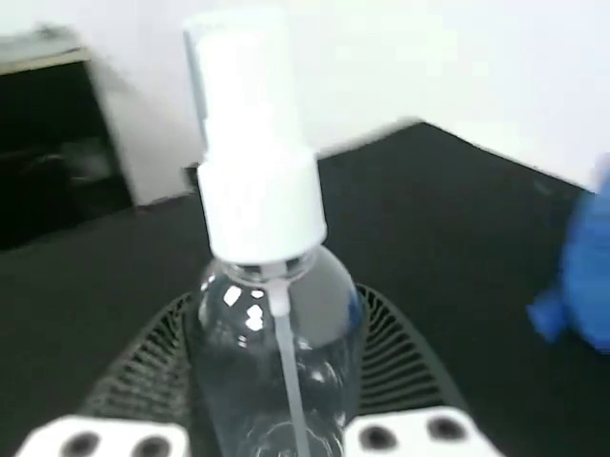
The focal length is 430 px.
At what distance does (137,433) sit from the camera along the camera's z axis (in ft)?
0.248

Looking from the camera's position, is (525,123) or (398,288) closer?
(398,288)

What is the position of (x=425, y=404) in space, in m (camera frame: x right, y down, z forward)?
(0.024, 0.035, 0.084)

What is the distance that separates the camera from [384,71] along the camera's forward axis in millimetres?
634

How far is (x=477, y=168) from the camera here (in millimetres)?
437

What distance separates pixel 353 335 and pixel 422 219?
0.284 meters

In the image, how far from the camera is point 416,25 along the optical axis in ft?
1.813

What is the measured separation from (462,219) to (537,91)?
17.5 cm

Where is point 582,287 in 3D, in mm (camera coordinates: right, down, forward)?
(160, 36, 246)

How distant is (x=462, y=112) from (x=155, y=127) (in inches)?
41.78

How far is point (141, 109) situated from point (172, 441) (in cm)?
137.2

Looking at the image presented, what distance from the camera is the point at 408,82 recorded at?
1.959 feet

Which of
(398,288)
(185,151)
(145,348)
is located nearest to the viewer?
(145,348)

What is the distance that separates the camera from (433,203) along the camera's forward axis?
390 mm

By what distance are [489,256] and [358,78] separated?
452 millimetres

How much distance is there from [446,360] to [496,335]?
0.037 m

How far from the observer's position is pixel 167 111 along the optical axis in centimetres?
133.1

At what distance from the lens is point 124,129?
4.385 feet

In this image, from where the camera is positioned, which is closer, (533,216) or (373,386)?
(373,386)

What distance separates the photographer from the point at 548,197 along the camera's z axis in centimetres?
38.5

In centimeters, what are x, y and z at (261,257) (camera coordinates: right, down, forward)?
(-0.8, 0.7, 9.3)

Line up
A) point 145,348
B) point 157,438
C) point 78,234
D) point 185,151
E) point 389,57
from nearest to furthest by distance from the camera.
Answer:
point 157,438 < point 145,348 < point 78,234 < point 389,57 < point 185,151

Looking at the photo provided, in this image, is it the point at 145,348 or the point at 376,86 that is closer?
the point at 145,348
